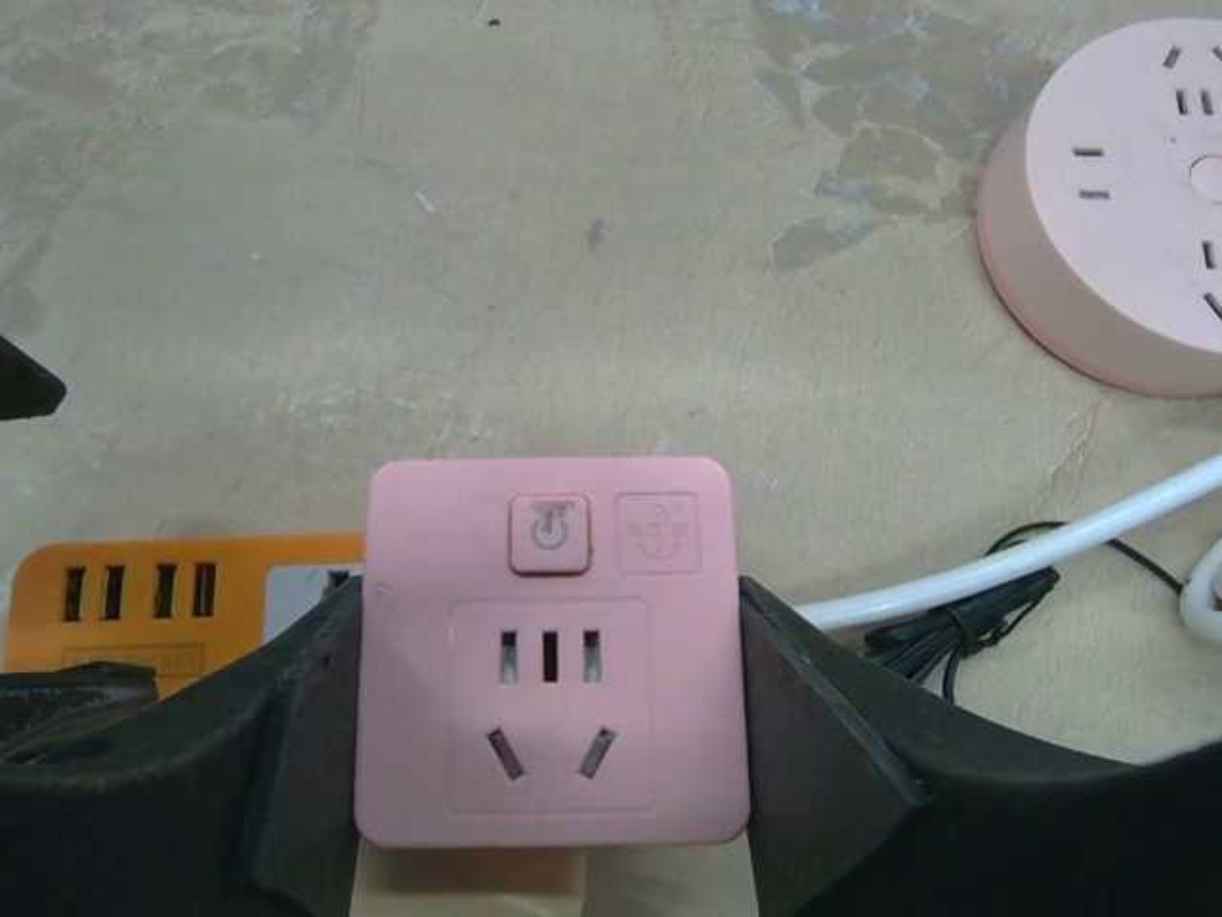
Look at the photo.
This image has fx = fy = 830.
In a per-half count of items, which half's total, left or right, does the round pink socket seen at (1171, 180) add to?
right
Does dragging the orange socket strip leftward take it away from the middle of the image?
yes
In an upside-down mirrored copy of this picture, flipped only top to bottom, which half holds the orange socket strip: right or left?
left
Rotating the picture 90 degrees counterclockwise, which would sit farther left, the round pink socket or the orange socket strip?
the round pink socket
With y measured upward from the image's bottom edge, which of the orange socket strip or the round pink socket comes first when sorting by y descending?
the round pink socket
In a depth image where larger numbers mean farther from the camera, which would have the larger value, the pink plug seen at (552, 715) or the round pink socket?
the round pink socket
